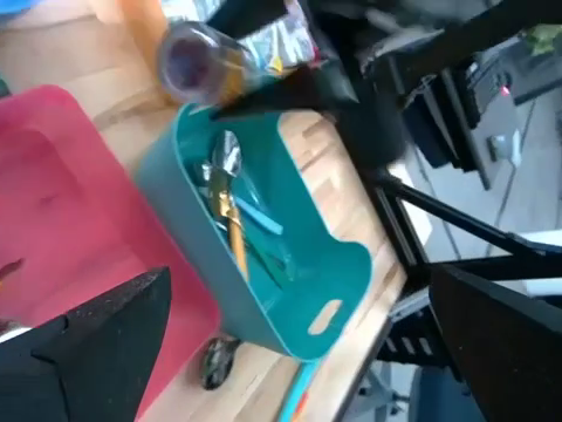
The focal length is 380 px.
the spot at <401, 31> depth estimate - 0.196 meters
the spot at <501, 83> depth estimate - 1.283 meters
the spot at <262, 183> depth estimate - 0.492 meters
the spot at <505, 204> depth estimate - 4.105 meters
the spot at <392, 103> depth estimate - 0.192 meters
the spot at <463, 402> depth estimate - 1.563 meters
